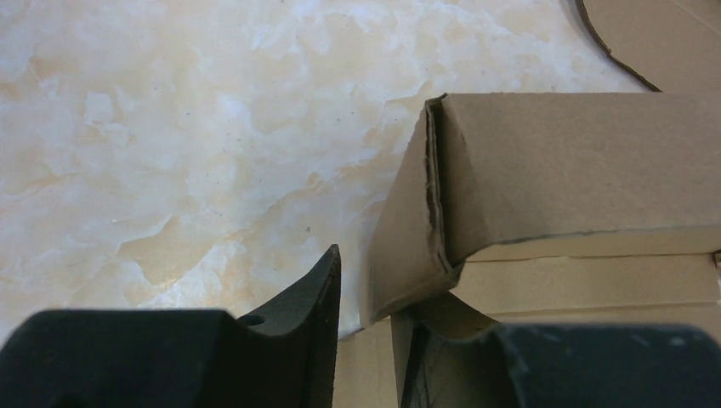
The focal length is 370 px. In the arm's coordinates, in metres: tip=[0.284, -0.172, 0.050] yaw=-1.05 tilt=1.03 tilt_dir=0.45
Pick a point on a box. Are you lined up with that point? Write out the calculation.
Box: at (554, 195)
Going straight down, the gripper lands at: (358, 254)
Error right in the image: about 0.029 m
Error up in the image: about 0.009 m
Image right, in the arm's axes = (cos(yaw), sin(yaw)) = (cos(-1.05), sin(-1.05)) = (0.498, -0.867)
Image up, in the arm's axes = (-sin(yaw), cos(yaw)) = (0.867, 0.498)
Move = error right * image right + error up * image up = 0.029 * (0.498, -0.867) + 0.009 * (0.867, 0.498) = (0.022, -0.021) m
Target = tip + move = (0.284, -0.172) + (0.022, -0.021) = (0.306, -0.193) m
Length of the move = sqrt(0.022^2 + (-0.021)^2) = 0.030 m
Lined up (within 0.02 m)? 0.030 >= 0.02, so no
